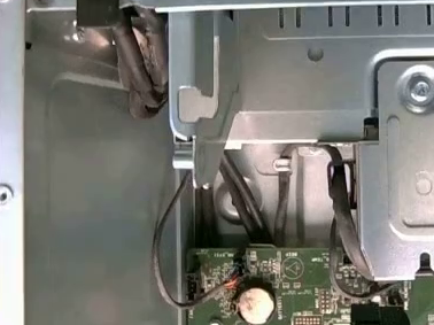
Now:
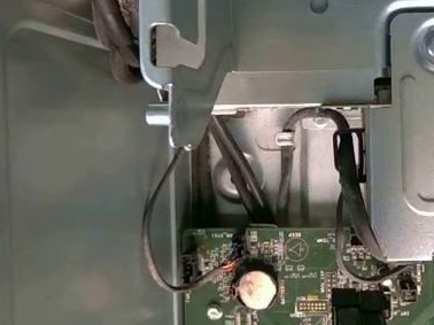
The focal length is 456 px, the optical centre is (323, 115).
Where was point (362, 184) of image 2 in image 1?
[353, 210]
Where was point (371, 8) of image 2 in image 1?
[361, 57]
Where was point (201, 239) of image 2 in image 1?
[204, 258]
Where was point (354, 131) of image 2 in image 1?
[346, 162]
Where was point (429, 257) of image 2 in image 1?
[412, 277]
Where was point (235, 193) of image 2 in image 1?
[236, 215]
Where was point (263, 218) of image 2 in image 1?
[262, 239]
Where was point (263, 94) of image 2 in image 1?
[266, 131]
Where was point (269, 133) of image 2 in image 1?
[267, 159]
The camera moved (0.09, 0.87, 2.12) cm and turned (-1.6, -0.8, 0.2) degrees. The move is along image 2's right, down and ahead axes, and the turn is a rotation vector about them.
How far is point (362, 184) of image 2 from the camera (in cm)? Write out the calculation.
Same point in image 1: (353, 210)
Lens distortion: small
Without the rotation = (353, 210) rotated by (1.6, 0.8, -0.2) degrees = (360, 197)
Disparity in y = 197 − 184 = 13 px
Pixels from centre = 197 − 115 = 82 px
Depth = (focal length × move down − pixels from centre × move ahead) ÷ disparity = (456 × 0.87 − 82 × 2.12) ÷ 13 = (396.72 − 173.84) ÷ 13 = 222.88 ÷ 13 = 17.1 cm
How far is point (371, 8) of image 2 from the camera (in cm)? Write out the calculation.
Same point in image 1: (361, 57)
Lens distortion: small
Without the rotation = (361, 57) rotated by (1.6, 0.8, -0.2) degrees = (367, 44)
Disparity in y = 44 − 8 = 36 px
Pixels from centre = 44 − 115 = -71 px
Depth = (focal length × move down − pixels from centre × move ahead) ÷ disparity = (456 × 0.87 − (-71) × 2.12) ÷ 36 = (396.72 − (-150.52)) ÷ 36 = 547.24 ÷ 36 = 15.2 cm
